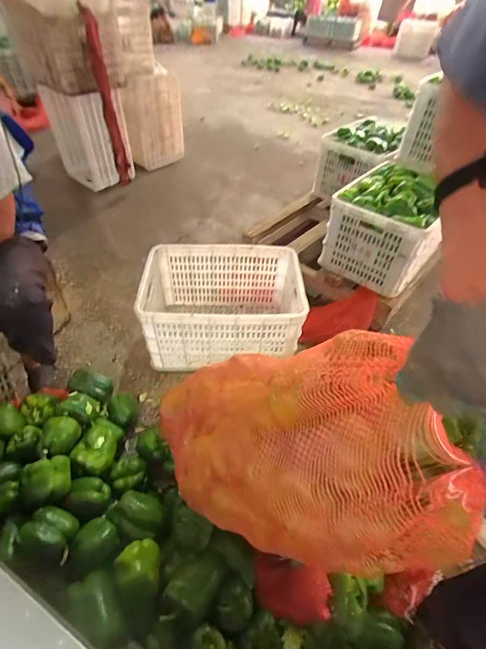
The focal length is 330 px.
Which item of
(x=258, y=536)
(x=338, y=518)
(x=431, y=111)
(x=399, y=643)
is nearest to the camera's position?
(x=338, y=518)

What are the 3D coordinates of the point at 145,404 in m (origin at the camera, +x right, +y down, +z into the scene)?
(-0.308, 0.255, 1.049)

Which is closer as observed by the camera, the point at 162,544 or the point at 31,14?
the point at 162,544

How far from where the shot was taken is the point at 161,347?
1.053 metres

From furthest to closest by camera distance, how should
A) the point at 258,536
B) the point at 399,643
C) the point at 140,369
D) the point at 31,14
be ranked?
1. the point at 31,14
2. the point at 140,369
3. the point at 399,643
4. the point at 258,536

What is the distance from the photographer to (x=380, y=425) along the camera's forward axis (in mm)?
366

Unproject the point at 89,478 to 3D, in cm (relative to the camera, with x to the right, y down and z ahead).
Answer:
(-36.3, 36.3, 78.1)

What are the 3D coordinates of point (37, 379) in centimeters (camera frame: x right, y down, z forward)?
(-64.3, 17.3, 103.7)

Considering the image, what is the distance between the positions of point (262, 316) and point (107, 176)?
1.617 m

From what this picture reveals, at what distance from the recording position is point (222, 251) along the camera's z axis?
3.808 feet

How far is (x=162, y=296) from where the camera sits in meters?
1.292

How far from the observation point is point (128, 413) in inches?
38.23

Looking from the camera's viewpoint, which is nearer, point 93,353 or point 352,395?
point 352,395

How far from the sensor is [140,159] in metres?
2.160

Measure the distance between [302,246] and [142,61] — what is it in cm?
188.9

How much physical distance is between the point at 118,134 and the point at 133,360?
4.595ft

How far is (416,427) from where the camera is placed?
13.80 inches

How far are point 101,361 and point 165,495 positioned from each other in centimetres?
54.3

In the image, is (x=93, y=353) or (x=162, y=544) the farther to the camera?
(x=93, y=353)

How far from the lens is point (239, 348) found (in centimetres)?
105.0

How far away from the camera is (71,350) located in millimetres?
1186

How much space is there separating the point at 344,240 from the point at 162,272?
675 millimetres

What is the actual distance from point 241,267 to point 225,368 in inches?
20.83
